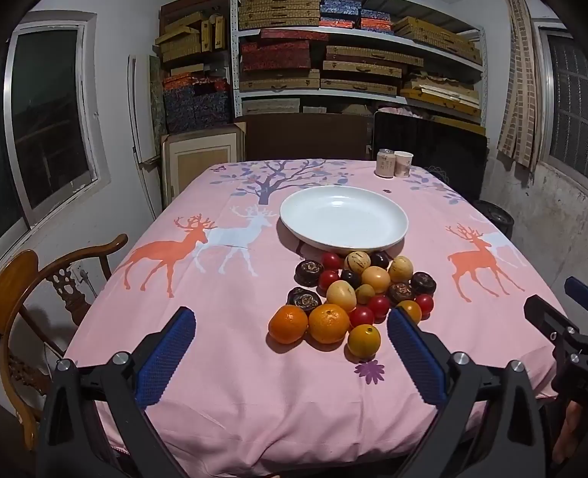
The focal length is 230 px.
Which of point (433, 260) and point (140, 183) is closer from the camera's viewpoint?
point (433, 260)

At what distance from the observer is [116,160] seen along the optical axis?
3.610 ft

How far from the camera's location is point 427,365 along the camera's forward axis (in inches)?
2.53

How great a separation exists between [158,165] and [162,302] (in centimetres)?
166.9

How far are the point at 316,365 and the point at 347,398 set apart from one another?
0.175 feet

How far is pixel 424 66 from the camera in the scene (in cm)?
130.2

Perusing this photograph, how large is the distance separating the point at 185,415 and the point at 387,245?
14.29 inches

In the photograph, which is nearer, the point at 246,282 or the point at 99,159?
the point at 246,282

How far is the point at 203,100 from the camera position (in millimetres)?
1430

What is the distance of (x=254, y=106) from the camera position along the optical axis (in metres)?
1.434

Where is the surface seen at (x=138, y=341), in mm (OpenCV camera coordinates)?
(-197, 129, 229)

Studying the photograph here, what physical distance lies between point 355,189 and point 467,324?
39.9 centimetres

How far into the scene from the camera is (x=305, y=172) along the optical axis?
76.3 cm

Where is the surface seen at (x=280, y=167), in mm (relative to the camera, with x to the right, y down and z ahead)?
(-48, -254, 806)

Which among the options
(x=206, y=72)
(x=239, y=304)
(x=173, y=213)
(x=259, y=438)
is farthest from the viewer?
(x=206, y=72)

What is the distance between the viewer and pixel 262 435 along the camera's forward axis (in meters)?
0.157

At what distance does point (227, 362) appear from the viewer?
22.7cm

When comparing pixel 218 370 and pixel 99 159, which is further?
pixel 99 159

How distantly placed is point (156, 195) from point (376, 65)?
6.142 ft

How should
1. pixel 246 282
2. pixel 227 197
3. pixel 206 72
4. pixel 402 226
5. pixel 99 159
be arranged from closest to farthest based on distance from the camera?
pixel 246 282 → pixel 402 226 → pixel 227 197 → pixel 99 159 → pixel 206 72

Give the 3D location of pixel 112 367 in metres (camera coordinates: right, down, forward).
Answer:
(-0.061, 0.043, 0.051)

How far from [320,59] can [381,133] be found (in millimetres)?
672

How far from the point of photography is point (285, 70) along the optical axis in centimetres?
124.3
